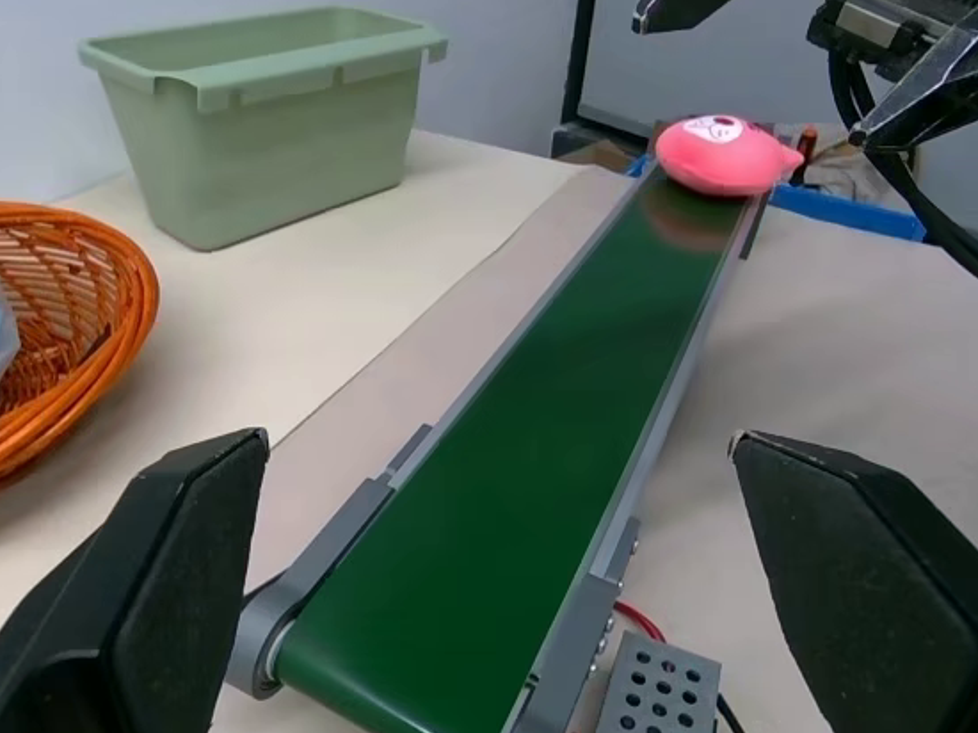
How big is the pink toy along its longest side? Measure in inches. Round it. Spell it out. four inches
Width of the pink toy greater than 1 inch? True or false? true
